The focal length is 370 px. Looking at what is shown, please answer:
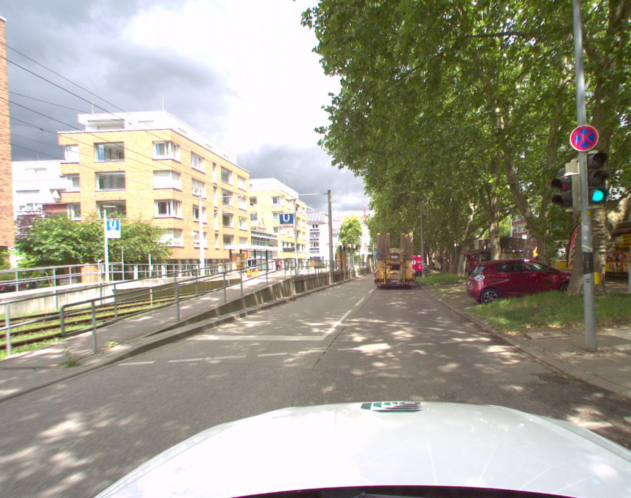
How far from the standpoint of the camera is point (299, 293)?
1872 centimetres

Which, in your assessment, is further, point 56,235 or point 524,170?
point 56,235

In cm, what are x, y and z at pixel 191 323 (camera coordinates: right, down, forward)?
(-287, 180, 955)

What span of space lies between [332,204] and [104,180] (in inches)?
1000

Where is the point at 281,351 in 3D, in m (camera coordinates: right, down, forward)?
(-0.56, 1.83, 6.85)

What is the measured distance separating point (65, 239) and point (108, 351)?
22.8 meters

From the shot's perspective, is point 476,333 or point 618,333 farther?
point 476,333

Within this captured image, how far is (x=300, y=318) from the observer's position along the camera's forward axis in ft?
35.7

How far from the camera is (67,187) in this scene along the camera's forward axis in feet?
136

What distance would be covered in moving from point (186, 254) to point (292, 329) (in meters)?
33.4

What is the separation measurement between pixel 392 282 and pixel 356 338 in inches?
589

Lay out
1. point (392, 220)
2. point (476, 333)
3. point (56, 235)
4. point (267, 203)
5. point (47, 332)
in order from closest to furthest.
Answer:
point (476, 333), point (47, 332), point (56, 235), point (392, 220), point (267, 203)

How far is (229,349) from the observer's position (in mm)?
7264

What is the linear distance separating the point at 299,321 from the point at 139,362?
15.0 feet

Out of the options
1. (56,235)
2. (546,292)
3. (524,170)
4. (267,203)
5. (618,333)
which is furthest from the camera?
(267,203)

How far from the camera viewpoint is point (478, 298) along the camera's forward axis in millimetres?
11765

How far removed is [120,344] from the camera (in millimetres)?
7565

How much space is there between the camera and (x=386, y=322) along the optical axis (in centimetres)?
976

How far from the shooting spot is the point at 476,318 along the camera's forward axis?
9.07 meters

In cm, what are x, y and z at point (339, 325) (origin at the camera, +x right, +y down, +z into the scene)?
(69, 196, 955)

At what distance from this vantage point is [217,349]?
7207mm

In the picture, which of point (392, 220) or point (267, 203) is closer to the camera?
point (392, 220)

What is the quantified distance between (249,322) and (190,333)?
199 centimetres
